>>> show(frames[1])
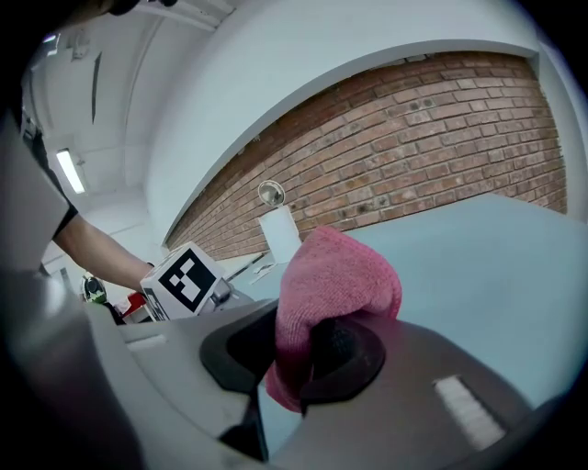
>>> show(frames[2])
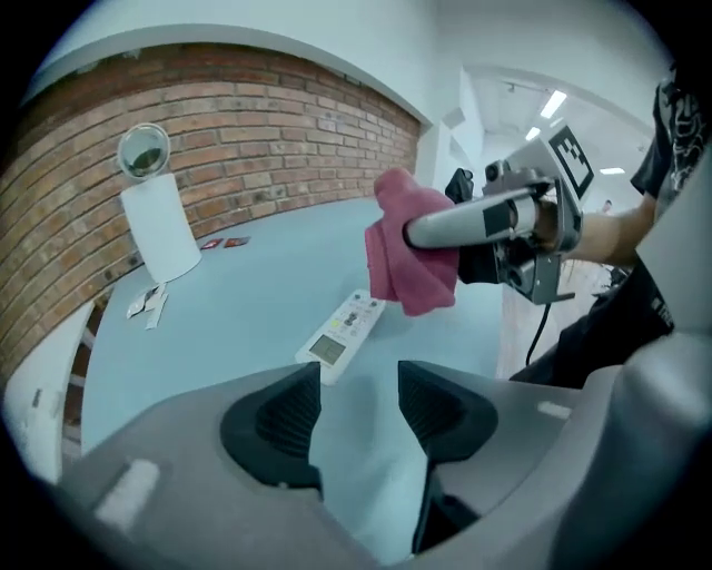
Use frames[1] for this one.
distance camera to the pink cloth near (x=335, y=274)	3.0 inches
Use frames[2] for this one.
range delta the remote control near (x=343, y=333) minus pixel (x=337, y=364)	1.3 inches
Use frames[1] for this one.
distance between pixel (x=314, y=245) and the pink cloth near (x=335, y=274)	1.1 inches
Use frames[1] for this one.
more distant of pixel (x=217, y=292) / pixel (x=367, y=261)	pixel (x=217, y=292)
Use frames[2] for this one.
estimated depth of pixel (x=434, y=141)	48.1 inches
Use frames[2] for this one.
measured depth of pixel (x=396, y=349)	7.3 inches
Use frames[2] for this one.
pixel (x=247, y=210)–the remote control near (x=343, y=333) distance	24.7 inches
